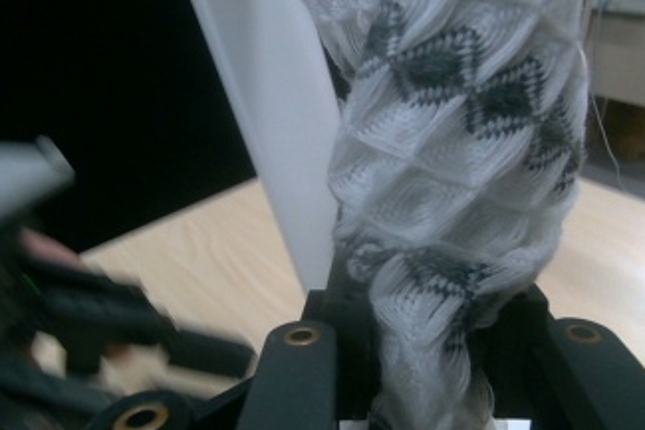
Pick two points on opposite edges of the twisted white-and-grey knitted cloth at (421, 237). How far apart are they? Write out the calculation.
Actual size ≈ 4.0 cm
Edge pixels: (334, 237), (558, 237)
Apparent size = 558 - 334 = 224 px
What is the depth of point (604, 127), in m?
1.788
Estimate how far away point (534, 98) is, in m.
0.066
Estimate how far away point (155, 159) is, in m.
1.039
